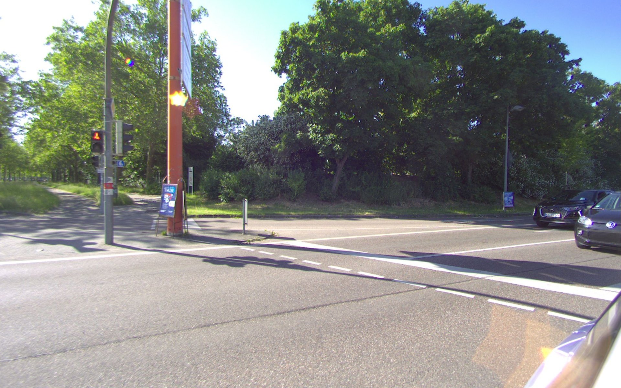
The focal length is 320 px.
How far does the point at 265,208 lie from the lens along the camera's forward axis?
1758 centimetres

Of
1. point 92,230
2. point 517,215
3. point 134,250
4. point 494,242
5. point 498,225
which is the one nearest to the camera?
point 134,250

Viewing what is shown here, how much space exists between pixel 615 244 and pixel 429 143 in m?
12.3

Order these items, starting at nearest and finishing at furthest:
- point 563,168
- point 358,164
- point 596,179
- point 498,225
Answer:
point 498,225 → point 358,164 → point 563,168 → point 596,179

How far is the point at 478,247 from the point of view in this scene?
790 centimetres

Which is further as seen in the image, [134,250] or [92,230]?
[92,230]

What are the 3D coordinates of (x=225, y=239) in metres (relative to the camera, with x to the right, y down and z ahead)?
(-2.31, 1.34, 9.17)

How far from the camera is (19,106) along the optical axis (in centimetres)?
2189

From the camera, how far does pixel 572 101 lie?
62.1 feet

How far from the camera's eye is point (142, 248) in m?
7.79

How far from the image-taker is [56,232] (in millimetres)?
10043

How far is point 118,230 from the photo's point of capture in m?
10.5

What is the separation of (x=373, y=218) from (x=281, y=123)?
940 centimetres

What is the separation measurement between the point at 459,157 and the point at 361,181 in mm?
6751

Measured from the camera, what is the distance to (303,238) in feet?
29.8

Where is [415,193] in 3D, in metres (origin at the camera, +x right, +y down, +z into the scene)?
(7.04, 0.19, 20.71)

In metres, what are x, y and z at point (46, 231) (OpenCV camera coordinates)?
(-8.21, 1.26, 10.13)

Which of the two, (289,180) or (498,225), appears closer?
(498,225)

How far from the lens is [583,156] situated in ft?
84.3

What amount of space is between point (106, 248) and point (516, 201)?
68.2ft

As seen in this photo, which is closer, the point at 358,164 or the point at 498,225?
the point at 498,225

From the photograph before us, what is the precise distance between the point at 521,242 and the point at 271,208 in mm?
11812

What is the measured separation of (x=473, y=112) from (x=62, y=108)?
2773cm
